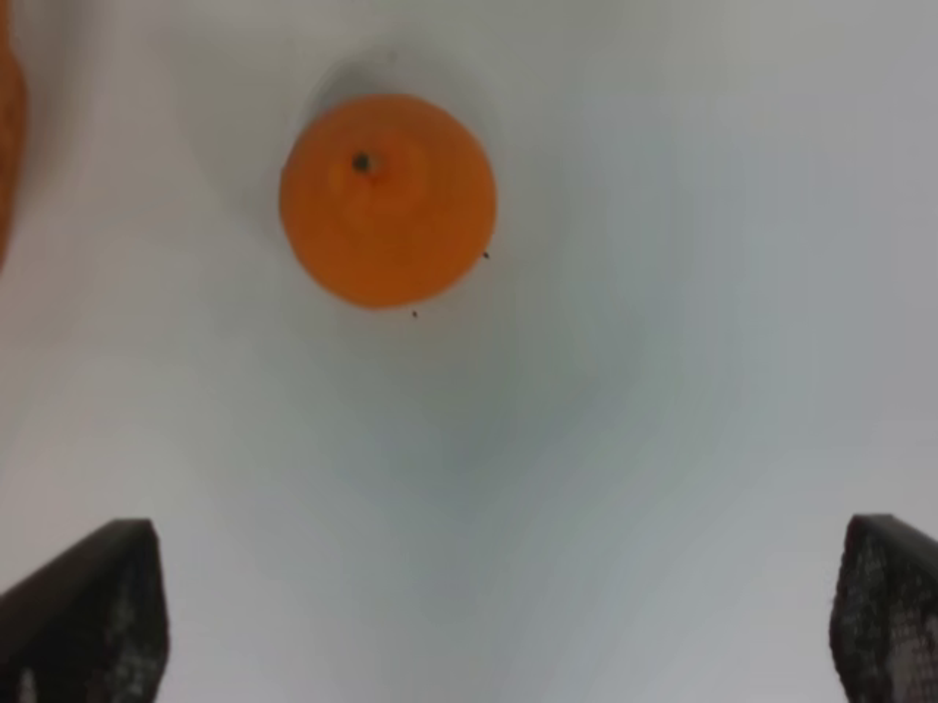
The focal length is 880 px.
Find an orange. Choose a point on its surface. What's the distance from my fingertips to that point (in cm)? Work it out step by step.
Where the fingertips would meet: pixel (500, 583), depth ≈ 12.0 cm
Orange: pixel (386, 182), depth ≈ 31.0 cm
Forward = object depth - fingertip depth = 31.0 - 12.0 = 19.0 cm
Right of the fingertips ≈ -3.3 cm
Down from the fingertips ≈ -9.2 cm
Distance = √(forward² + right² + down²) = √(19.0² + (-3.3)² + (-9.2)²) = 21.4 cm
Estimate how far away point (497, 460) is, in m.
0.37
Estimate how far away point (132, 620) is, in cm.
10.8
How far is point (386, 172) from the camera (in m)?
0.31
